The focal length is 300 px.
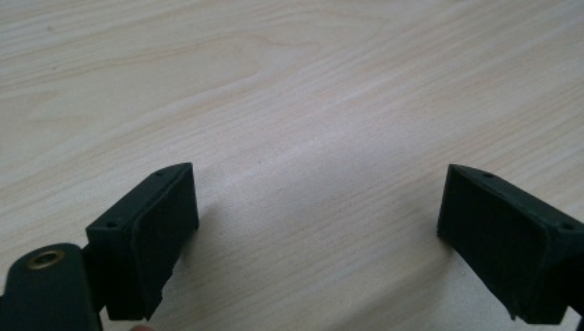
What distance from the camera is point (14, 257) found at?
0.101 meters

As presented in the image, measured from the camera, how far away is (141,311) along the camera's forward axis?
0.208 feet

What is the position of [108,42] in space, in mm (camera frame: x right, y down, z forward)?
(-90, -61, 146)

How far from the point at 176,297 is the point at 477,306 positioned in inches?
3.77

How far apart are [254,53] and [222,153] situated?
5.5cm

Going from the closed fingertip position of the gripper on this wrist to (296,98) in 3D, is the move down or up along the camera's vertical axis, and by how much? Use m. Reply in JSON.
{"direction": "up", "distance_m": 0.037}

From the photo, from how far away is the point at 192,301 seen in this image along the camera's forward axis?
0.095m

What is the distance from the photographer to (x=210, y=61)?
0.140m

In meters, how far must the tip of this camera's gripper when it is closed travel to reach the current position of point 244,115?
0.043

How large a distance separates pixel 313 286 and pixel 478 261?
0.048 meters

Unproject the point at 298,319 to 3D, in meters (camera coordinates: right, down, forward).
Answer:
(0.002, 0.048, 0.093)

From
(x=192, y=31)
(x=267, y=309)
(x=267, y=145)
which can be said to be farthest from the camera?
(x=192, y=31)

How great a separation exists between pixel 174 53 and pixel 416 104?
0.114 m

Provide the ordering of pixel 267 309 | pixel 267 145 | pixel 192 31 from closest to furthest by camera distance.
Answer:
1. pixel 267 309
2. pixel 267 145
3. pixel 192 31

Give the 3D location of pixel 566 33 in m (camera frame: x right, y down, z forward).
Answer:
(0.136, -0.065, 0.148)

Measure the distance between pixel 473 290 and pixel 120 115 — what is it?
14.9cm

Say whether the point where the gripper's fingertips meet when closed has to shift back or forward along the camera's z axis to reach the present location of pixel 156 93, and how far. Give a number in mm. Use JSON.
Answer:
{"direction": "forward", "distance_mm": 18}

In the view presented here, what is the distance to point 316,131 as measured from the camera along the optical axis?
123 millimetres

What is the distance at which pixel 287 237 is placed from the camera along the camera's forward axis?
10.4 centimetres

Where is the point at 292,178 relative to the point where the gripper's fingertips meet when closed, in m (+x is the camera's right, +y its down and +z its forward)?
(-0.009, -0.003, 0.000)

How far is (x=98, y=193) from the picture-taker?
111mm

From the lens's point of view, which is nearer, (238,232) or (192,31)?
(238,232)

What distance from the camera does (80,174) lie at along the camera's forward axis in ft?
0.376

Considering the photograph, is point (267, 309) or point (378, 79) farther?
point (378, 79)

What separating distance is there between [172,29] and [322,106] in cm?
8.8

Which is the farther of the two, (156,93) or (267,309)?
(156,93)

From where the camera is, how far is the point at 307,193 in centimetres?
11.1
